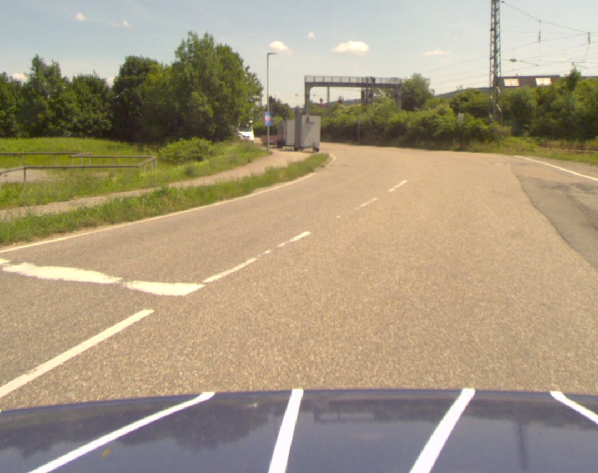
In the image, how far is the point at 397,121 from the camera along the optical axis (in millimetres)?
42691

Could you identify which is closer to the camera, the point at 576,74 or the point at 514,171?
the point at 514,171

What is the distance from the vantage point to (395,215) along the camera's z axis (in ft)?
33.9

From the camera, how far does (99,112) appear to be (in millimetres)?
62812

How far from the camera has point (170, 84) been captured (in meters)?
43.3

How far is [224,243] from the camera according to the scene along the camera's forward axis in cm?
816

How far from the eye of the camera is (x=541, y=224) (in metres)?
9.34

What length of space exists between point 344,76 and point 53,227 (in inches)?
2821

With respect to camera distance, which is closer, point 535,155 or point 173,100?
point 535,155

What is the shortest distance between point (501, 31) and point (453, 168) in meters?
17.6

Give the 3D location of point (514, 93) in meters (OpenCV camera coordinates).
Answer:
(26.00, -17.07, 58.78)

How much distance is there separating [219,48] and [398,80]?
42256mm

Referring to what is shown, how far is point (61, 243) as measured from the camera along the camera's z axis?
27.5 feet

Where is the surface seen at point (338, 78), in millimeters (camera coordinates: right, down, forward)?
(6057, -24143, 74481)

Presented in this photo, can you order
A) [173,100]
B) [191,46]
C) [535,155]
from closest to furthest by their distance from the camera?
[535,155], [191,46], [173,100]

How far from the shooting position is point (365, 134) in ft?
168

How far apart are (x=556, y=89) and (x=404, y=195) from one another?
178ft

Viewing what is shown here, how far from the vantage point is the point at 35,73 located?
56582mm

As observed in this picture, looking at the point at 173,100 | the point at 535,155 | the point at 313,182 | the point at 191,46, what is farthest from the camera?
the point at 173,100

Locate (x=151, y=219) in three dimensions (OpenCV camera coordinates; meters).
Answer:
(-2.97, -0.38, 10.31)

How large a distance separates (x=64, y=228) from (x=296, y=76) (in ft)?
227

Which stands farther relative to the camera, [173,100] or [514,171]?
[173,100]

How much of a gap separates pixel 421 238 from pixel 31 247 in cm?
614
